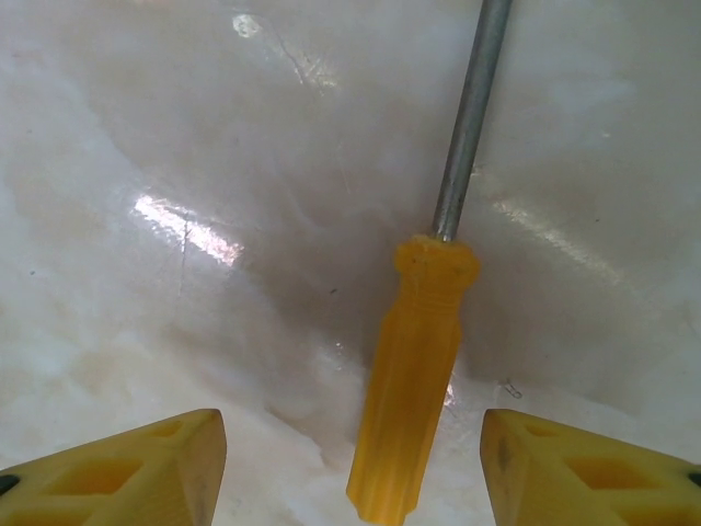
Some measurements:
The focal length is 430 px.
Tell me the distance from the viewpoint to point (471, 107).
Approx. 8.6 centimeters.
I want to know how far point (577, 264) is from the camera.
Approx. 9.5 centimeters.
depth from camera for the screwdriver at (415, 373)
Approx. 9.1 centimeters.
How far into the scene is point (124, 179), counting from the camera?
Approx. 10.0 centimeters.
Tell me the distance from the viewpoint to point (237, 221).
Approx. 10.0 centimeters.
